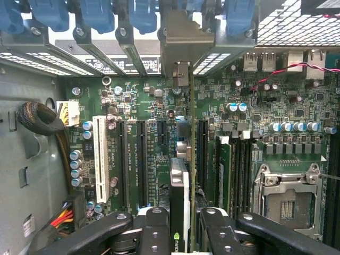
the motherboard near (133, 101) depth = 211 millimeters
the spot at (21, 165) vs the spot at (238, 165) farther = the spot at (238, 165)
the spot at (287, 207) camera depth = 227 millimeters
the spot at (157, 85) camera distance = 210 millimeters
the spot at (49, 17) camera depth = 87 millimeters
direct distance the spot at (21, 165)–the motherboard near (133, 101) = 109 millimeters
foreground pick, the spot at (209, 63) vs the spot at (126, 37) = the spot at (126, 37)
